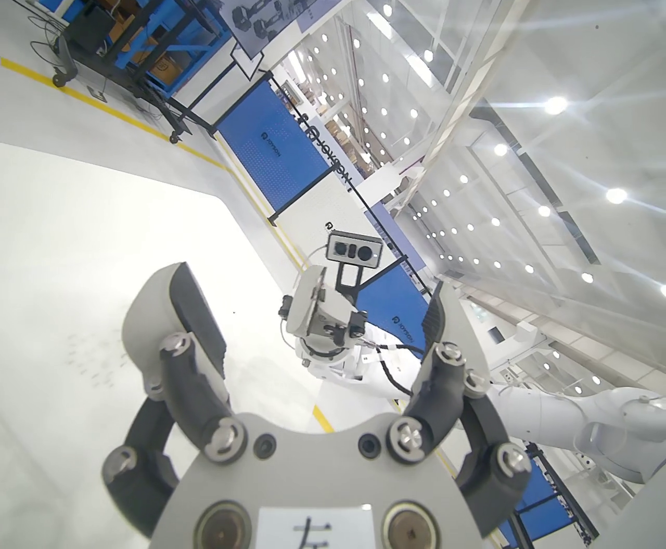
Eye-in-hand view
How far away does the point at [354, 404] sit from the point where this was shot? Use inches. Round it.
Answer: 102 in
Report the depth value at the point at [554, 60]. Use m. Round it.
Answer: 2.92 m
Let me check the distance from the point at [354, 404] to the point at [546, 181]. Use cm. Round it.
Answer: 489 cm
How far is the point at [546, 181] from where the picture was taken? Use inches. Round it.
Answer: 162 in
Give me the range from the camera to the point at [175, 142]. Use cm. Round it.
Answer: 226 cm
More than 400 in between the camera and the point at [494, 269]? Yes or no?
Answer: No
